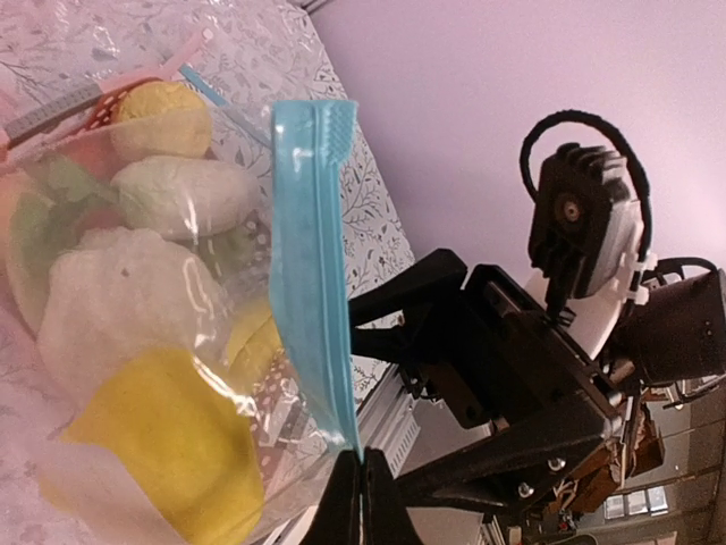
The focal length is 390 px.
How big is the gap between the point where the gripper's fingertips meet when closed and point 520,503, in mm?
88

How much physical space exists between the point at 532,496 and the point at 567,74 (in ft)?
2.44

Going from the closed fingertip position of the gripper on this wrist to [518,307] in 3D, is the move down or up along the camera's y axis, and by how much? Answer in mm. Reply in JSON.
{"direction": "up", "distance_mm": 33}

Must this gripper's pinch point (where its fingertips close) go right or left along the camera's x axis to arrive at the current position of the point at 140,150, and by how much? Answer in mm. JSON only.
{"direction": "left", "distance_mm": 143}

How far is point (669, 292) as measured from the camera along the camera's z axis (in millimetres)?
162

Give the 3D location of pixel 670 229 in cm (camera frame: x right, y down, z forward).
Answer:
(62.5, -7.5, 60.0)

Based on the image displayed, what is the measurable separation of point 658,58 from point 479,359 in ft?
2.49

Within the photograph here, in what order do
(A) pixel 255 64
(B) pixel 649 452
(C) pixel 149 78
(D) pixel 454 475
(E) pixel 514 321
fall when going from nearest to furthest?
(D) pixel 454 475
(E) pixel 514 321
(C) pixel 149 78
(A) pixel 255 64
(B) pixel 649 452

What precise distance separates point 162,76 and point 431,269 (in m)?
0.36

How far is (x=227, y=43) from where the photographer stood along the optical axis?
1.529 feet

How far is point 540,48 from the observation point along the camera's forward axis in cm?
61.3

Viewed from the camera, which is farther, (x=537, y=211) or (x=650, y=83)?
(x=650, y=83)

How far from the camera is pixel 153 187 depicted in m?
0.19

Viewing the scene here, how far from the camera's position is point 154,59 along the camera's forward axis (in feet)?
1.15

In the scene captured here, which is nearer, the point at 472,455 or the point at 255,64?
the point at 472,455

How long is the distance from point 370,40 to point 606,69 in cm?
49.7

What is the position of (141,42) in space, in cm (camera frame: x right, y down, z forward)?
(-24.5, -25.2, 33.6)

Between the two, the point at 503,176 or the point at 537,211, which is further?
the point at 503,176

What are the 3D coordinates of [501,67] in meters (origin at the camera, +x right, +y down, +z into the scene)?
(0.280, -0.392, 0.657)

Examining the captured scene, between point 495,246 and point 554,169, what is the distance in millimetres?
681

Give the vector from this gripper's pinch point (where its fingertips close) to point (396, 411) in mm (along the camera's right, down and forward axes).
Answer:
(57, 169, 471)

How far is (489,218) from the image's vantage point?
2.497ft

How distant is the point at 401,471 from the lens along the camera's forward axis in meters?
0.52

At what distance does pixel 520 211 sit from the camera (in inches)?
28.70

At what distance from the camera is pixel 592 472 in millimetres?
3417

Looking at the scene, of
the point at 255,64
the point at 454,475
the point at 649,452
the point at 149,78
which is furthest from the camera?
the point at 649,452

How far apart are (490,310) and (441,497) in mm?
99
